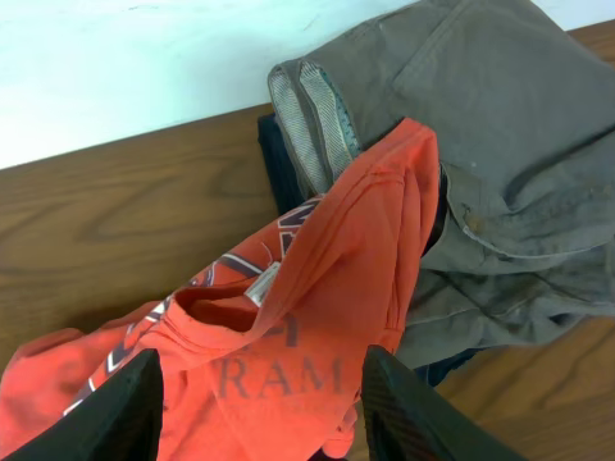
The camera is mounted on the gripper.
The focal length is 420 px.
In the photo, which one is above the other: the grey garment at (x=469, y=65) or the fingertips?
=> In the photo, the grey garment at (x=469, y=65) is above the fingertips.
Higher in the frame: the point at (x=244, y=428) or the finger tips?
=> In the frame, the finger tips appear higher than the point at (x=244, y=428).
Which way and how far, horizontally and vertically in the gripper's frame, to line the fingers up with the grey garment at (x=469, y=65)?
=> Go 15.7 centimeters to the right and 5.4 centimeters up.
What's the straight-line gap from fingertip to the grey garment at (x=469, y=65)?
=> Estimated at 31.1 centimeters.
